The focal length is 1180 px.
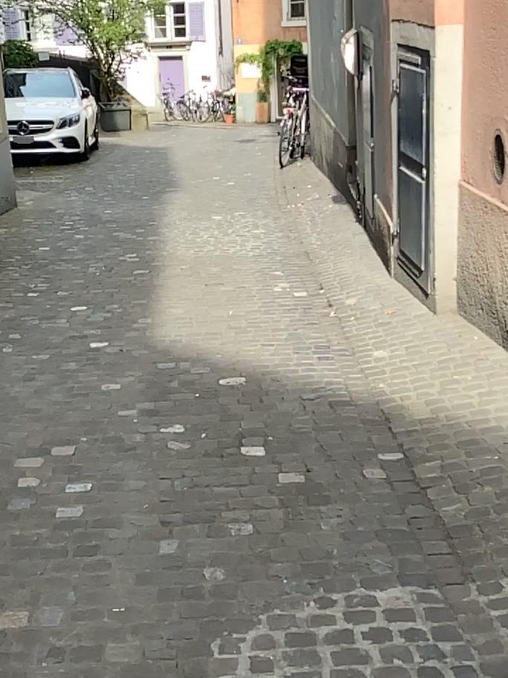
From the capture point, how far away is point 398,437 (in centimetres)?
450

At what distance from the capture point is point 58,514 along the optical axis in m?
3.88

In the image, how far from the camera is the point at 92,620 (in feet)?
10.4

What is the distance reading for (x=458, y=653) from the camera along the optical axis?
9.74 feet

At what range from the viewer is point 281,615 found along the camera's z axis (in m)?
3.20

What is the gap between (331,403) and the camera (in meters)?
4.93

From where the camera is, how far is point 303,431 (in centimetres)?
461
